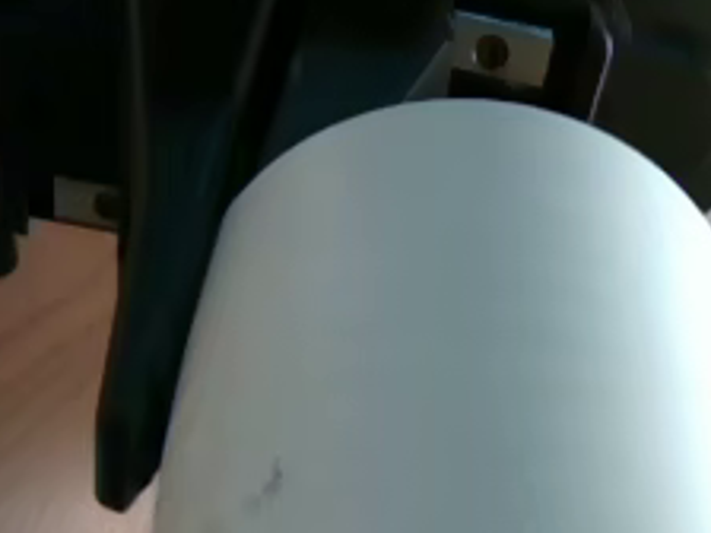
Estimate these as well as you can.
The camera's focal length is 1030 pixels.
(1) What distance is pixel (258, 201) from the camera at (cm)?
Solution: 11.9 centimeters
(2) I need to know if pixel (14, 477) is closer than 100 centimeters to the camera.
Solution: yep
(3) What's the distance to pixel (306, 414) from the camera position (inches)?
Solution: 3.3 inches
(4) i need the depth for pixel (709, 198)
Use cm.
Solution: 25.3 centimeters
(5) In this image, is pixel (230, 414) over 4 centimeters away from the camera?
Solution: yep
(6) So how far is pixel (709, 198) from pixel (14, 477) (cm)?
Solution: 45.2 centimeters
